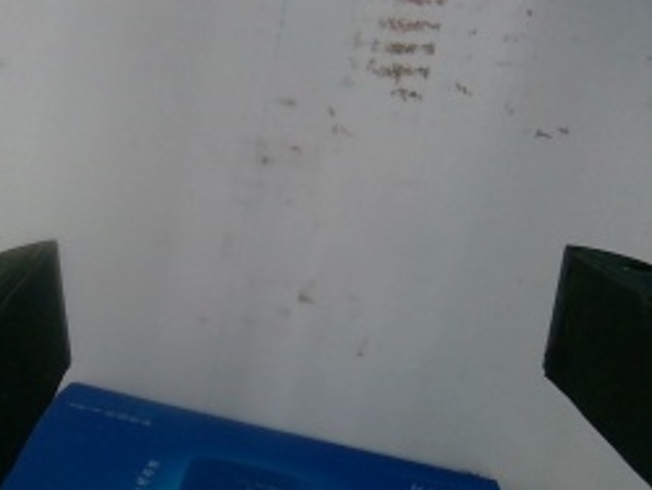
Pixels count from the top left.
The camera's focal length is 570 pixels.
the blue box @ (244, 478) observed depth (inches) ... 10.5
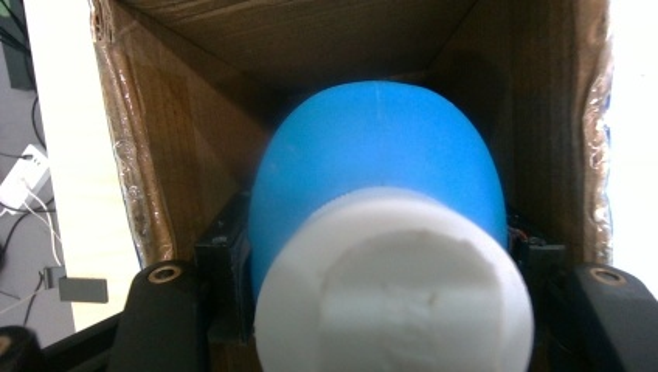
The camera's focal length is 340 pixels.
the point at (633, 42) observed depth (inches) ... 8.0
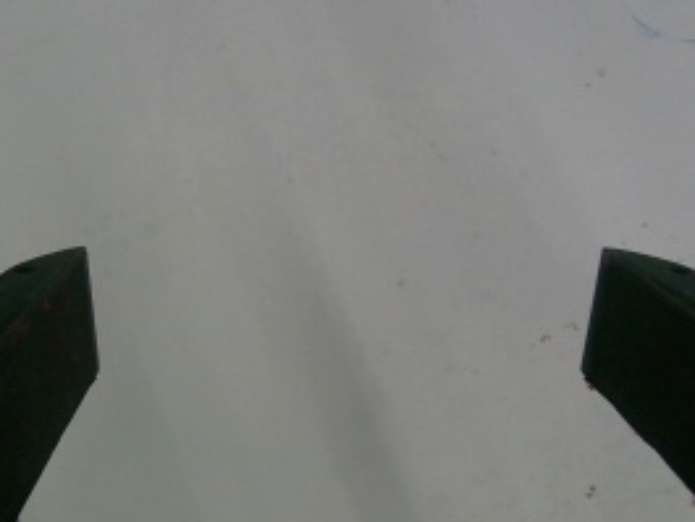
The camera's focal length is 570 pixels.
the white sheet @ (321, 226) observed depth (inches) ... 8.8
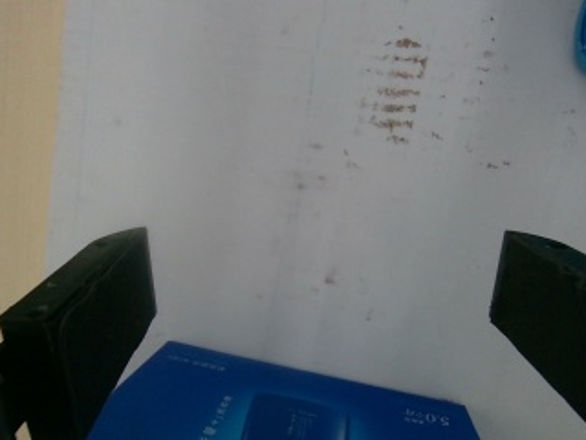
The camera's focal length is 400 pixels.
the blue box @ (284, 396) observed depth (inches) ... 11.1
